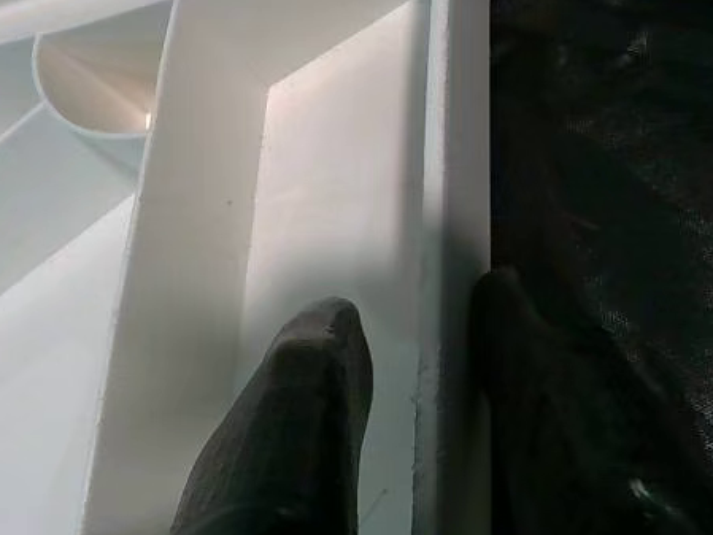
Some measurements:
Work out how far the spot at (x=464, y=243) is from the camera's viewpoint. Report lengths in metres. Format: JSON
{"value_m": 0.097}
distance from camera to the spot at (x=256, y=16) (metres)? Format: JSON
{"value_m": 0.154}
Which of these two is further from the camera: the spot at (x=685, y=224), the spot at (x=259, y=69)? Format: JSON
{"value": "spot at (x=259, y=69)"}
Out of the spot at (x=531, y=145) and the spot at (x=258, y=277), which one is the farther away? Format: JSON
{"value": "spot at (x=258, y=277)"}
